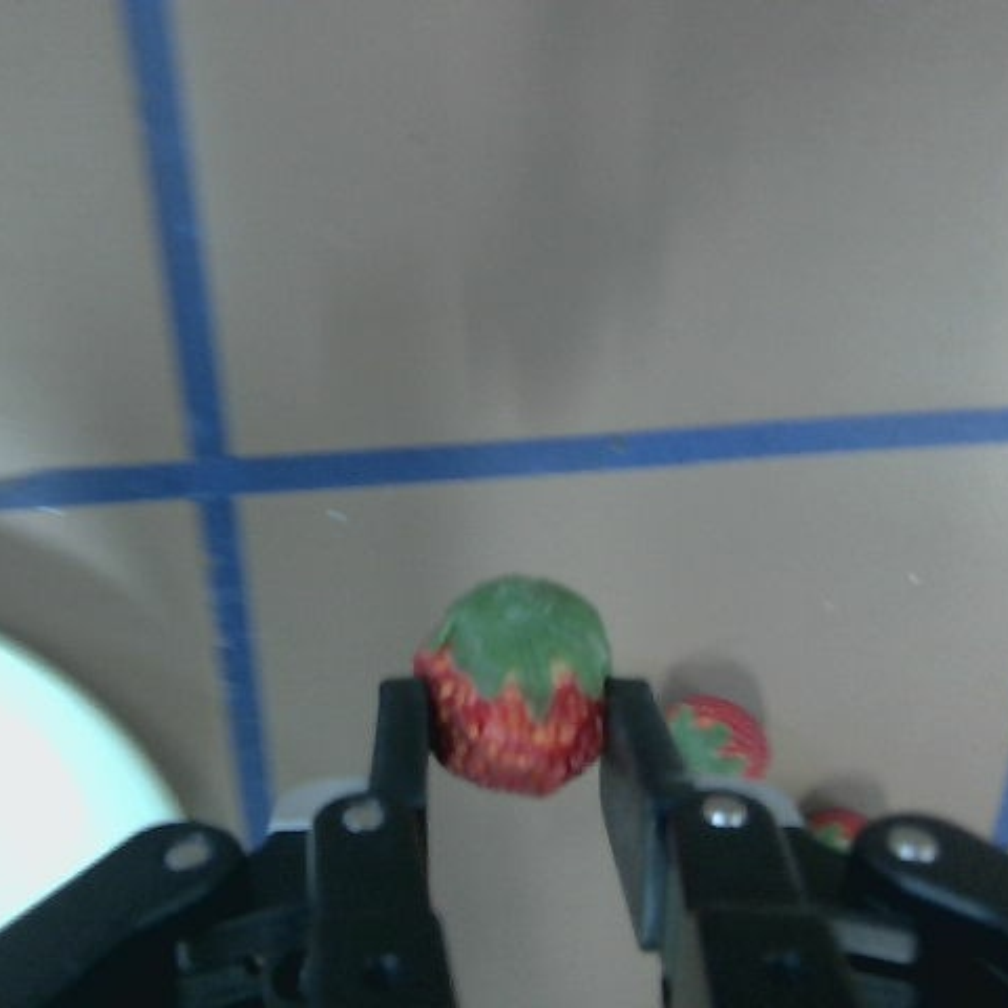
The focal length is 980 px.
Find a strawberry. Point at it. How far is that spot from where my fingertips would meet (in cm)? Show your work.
Where the fingertips would meet: at (518, 739), depth ~ 15.9 cm
Strawberry: at (517, 662), depth ~ 14.5 cm
Ahead = object depth - fingertip depth = 14.5 - 15.9 = -1.4 cm
Right of the fingertips ~ -0.1 cm
Down from the fingertips ~ -1.5 cm
Straight-line distance = sqrt(ahead**2 + right**2 + down**2) = sqrt((-1.4)**2 + (-0.1)**2 + (-1.5)**2) = 2.1 cm
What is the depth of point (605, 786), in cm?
15.2
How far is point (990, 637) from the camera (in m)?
0.288
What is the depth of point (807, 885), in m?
0.107
